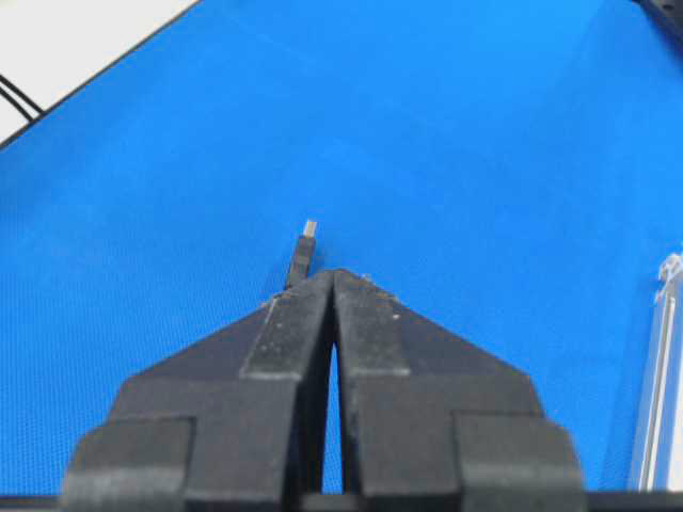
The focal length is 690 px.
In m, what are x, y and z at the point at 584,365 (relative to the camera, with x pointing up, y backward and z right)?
(-0.041, -0.285, 0.101)

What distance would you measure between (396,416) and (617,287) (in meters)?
0.26

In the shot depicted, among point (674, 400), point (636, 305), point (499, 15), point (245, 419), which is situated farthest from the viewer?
point (499, 15)

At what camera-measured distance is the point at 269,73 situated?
1.213 feet

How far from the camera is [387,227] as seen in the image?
1.027ft

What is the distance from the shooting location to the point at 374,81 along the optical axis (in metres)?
0.38

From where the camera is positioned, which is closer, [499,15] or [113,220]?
[113,220]

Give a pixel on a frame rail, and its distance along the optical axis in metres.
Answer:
(662, 385), 0.282 metres

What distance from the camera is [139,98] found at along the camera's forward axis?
33.5 cm

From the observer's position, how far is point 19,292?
25.3 centimetres

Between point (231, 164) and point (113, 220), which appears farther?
point (231, 164)

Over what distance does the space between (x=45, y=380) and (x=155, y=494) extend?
0.17 meters

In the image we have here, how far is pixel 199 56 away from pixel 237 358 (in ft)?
0.98

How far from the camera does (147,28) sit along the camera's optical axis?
1.235 ft

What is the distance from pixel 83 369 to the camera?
0.24 m

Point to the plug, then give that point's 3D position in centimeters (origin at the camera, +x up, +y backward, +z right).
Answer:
[306, 251], at (0.6, -28.4, -1.2)

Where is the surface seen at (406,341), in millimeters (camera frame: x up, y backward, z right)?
(-12, -108, 11)

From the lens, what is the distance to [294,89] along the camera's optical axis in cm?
36.5

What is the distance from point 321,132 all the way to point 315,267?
0.289 ft
